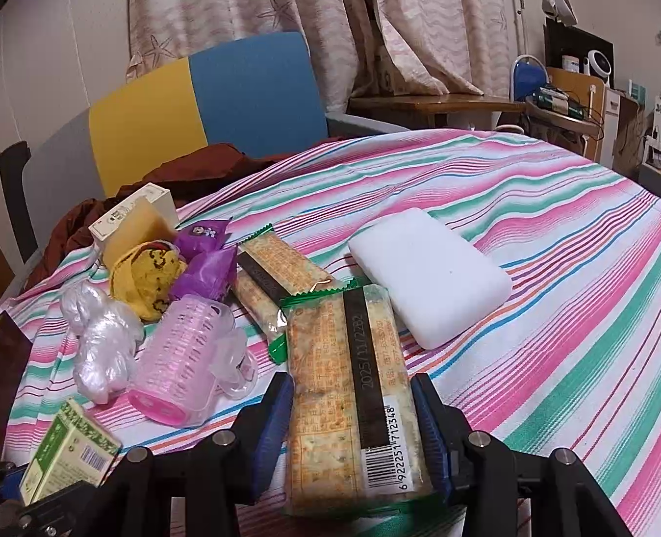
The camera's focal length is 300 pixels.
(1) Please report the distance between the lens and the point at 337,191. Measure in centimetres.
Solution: around 32 centimeters
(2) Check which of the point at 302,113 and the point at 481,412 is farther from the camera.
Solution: the point at 302,113
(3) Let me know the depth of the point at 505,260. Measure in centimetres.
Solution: around 18 centimeters
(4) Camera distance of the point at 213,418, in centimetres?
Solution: around 12 centimeters
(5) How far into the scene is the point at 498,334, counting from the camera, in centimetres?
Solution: around 13 centimeters
